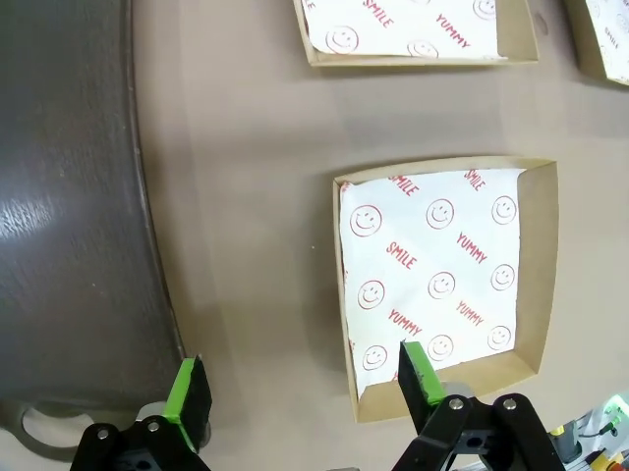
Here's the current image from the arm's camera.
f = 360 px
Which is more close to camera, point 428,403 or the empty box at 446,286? Point 428,403.
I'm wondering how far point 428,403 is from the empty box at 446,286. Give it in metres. Around 0.122m.
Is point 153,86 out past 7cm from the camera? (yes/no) Yes.
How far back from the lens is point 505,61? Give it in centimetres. Around 16.2cm.
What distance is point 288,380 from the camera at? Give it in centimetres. Around 21.4cm.
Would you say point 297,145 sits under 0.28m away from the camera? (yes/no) Yes.
